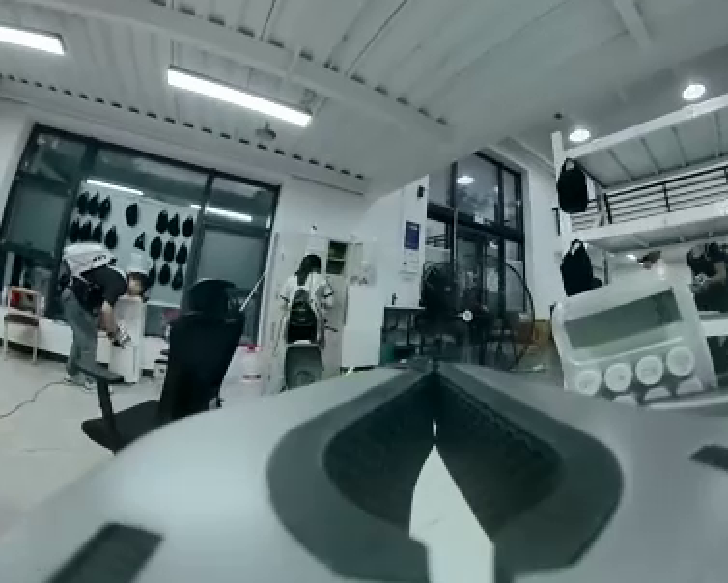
Which is further off, pixel [669, 136] or pixel [375, 203]? Reply in plain English. It would be pixel [375, 203].
Of the two, pixel [669, 174] and pixel [340, 296], which one is farther back? Reply in plain English. Looks like pixel [340, 296].
Point to a calculator. [636, 333]
